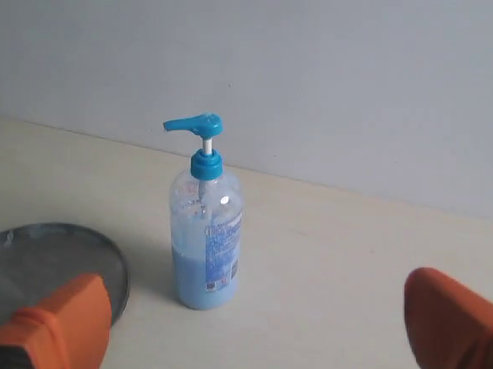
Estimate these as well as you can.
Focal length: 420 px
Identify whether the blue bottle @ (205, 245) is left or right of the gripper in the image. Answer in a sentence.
To grasp the blue bottle @ (205, 245), the jaws have to slide left.

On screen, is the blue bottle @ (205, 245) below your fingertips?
No.

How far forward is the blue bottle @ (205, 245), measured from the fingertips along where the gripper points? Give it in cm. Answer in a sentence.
Projected onto the approach axis, the distance from the fingertips to the blue bottle @ (205, 245) comes to 32.4 centimeters.

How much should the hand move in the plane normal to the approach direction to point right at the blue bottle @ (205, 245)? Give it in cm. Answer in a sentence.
In gripper coordinates, pointing the fingers straight at the blue bottle @ (205, 245) calls for a shift of 5.2 centimeters to the left and 15.5 centimeters down.

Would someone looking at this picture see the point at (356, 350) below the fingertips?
Yes.

